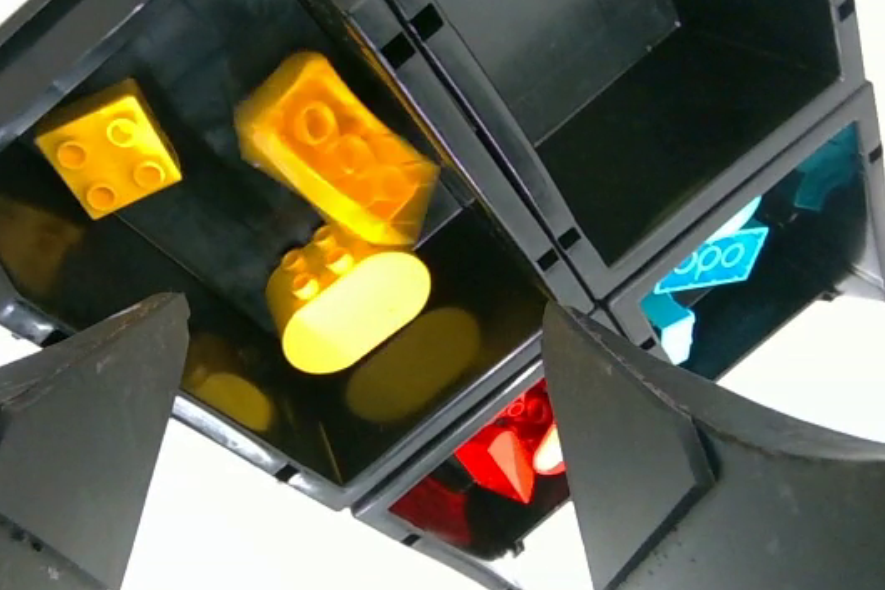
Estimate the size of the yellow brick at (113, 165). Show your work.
Actual size ≈ 3.6 cm
Edges: (80, 98), (132, 203)
Apparent size = √((132 - 80)² + (203 - 98)²) = 117 px
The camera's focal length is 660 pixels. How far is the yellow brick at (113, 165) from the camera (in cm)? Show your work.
Depth = focal length · actual size / apparent size = 660 · 3.6 / 117 = 20.3 cm
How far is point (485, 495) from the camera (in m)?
0.38
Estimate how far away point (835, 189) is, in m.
0.27
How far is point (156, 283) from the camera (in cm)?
22.6
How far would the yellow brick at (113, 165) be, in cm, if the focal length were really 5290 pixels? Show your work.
Depth = focal length · actual size / apparent size = 5290 · 3.6 / 117 = 162.8 cm
